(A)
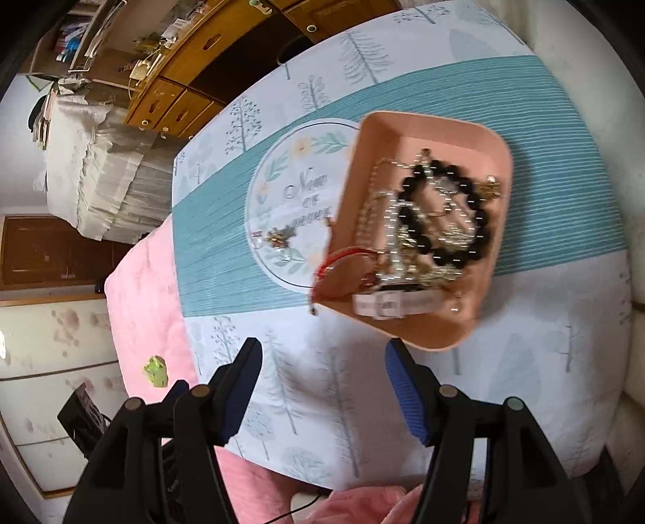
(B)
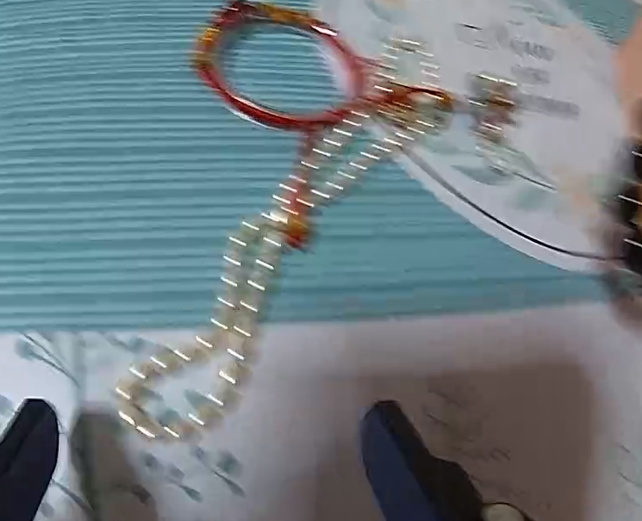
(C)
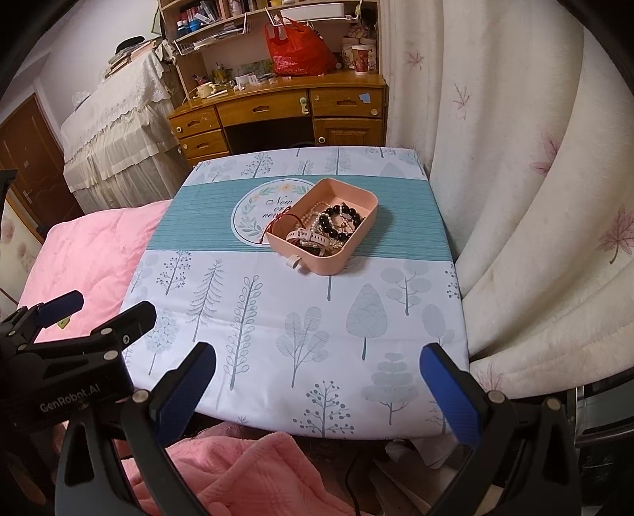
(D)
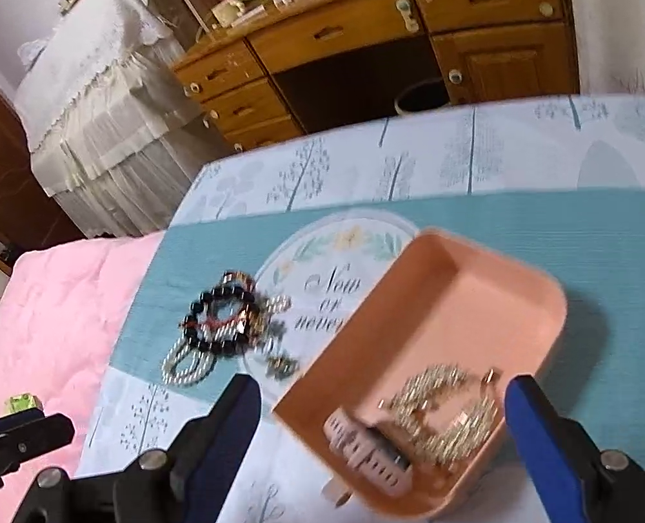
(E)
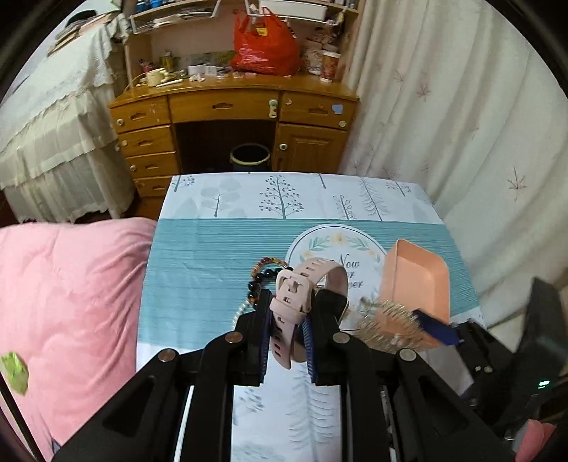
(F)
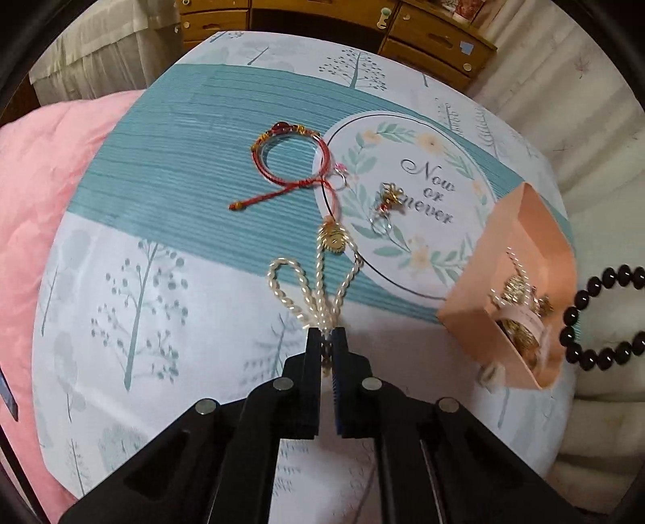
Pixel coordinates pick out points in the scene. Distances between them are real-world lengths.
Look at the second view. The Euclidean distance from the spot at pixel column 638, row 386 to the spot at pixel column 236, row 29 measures 20.8 cm.
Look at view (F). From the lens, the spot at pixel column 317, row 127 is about 19.5 cm away.
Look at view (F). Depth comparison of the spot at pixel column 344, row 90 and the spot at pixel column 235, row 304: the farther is the spot at pixel column 344, row 90.
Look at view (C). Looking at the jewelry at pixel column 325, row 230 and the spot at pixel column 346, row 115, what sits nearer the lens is the jewelry at pixel column 325, row 230.
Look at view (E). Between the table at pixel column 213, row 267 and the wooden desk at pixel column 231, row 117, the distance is 77.7 cm.
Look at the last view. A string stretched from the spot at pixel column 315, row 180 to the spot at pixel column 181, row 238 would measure 10.7 cm.
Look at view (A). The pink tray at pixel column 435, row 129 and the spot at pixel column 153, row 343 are 112.6 cm apart.
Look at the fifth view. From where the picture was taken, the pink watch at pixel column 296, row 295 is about 10.8 cm away.
